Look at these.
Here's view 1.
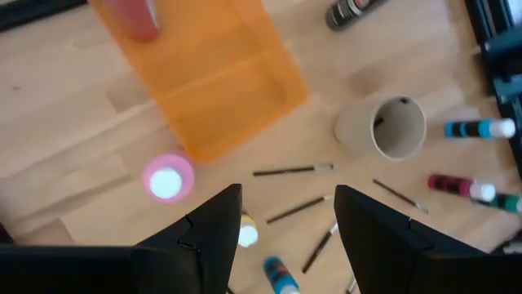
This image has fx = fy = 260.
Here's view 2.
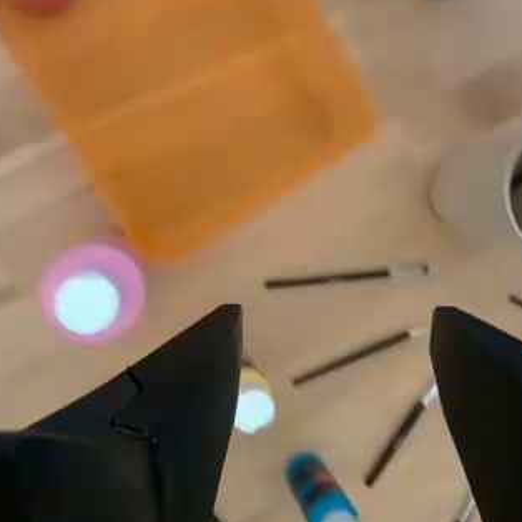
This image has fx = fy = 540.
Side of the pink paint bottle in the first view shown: left.
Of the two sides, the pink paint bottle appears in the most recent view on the left.
